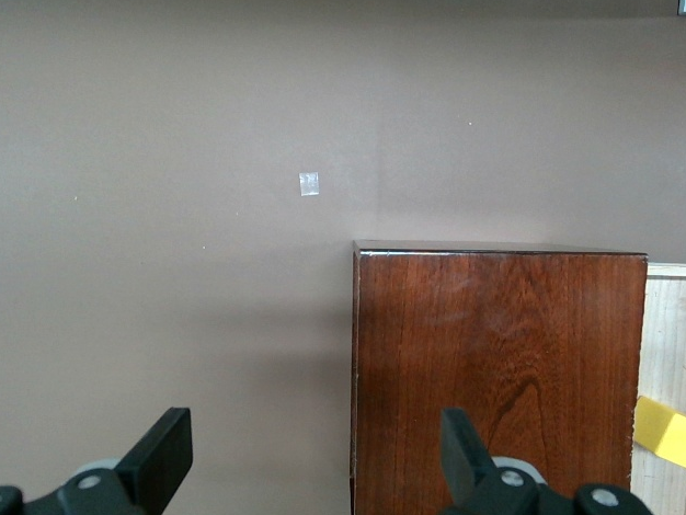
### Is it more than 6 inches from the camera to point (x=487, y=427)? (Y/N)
Y

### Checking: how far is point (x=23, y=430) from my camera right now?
23.1 inches

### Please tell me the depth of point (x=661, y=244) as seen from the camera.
23.0 inches

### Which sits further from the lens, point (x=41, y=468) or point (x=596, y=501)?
Point (x=41, y=468)

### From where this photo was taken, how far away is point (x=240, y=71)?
21.9 inches

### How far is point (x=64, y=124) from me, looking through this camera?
22.0 inches

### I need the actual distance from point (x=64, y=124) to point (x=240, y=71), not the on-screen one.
9.6 inches

